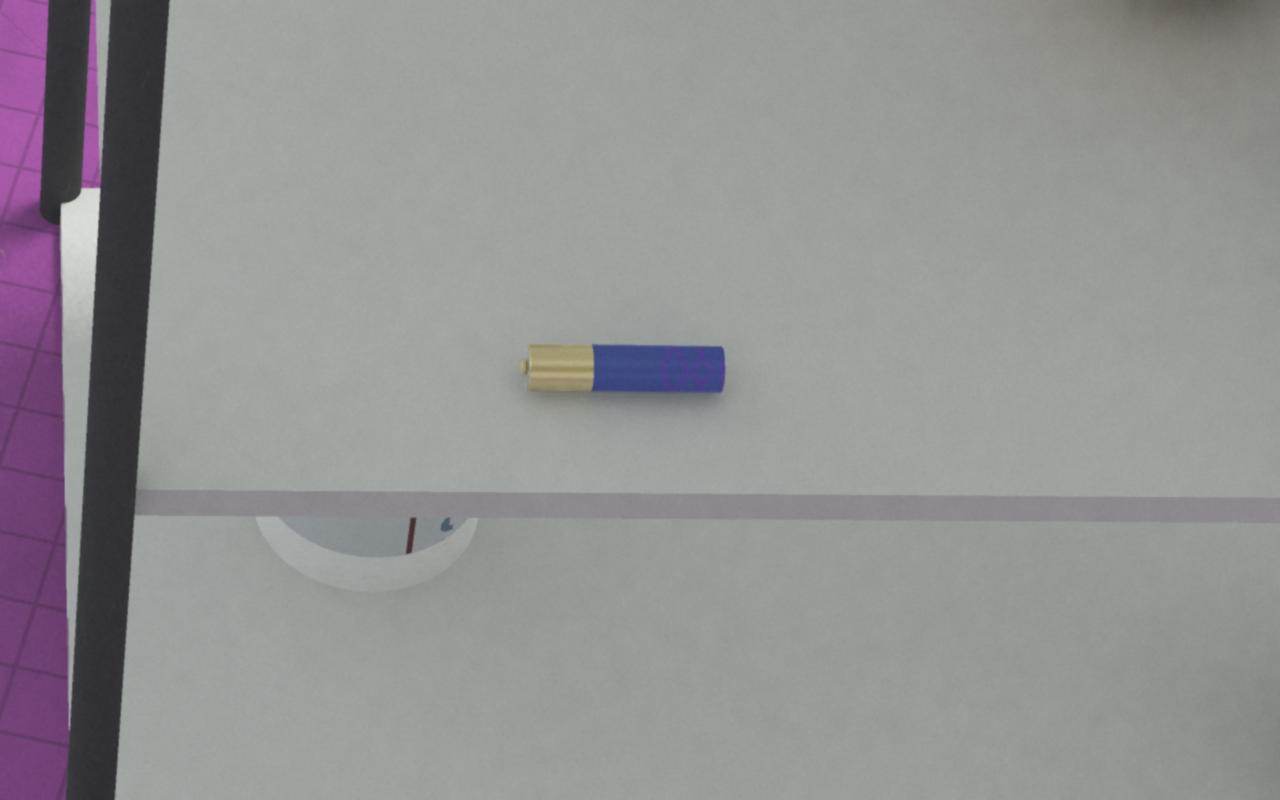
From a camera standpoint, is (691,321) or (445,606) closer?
(691,321)

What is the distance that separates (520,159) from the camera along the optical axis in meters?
1.24

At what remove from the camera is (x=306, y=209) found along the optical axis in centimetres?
122.4

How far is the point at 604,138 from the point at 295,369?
0.336 feet

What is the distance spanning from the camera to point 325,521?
140.8 cm

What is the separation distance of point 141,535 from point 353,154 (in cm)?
22.5

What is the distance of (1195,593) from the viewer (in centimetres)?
145.9

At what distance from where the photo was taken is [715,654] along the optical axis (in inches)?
56.21

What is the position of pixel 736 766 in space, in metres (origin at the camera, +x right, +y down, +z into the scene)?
(0.025, 0.095, 1.405)

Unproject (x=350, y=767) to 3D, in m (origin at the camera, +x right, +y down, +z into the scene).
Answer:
(-0.075, 0.095, 1.391)

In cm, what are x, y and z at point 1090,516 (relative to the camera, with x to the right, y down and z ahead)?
(10.0, 2.6, 120.3)

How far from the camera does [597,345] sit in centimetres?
119.6

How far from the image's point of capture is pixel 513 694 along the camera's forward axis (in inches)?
55.58

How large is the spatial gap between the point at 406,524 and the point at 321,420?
0.22 m

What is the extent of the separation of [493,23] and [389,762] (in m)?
0.22

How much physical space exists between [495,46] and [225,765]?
0.23 meters

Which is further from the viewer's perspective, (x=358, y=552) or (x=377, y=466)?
(x=358, y=552)

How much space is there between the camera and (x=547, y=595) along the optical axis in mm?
1434

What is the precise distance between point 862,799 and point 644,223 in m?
0.23

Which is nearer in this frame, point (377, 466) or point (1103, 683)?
point (377, 466)

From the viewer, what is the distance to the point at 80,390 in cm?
146.0
